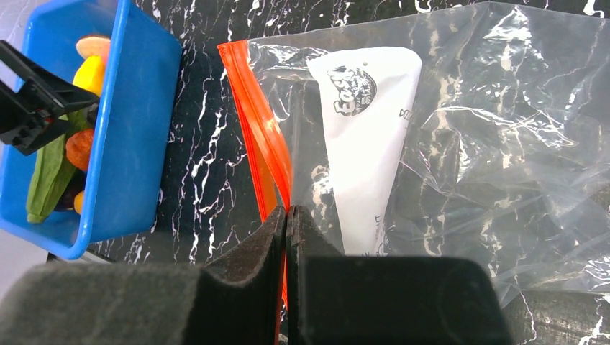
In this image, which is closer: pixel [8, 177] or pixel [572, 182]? pixel [572, 182]
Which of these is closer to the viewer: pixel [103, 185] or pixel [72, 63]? pixel [103, 185]
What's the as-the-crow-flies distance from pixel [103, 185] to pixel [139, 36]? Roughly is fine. 8 inches
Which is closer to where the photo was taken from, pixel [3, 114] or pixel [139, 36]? pixel [3, 114]
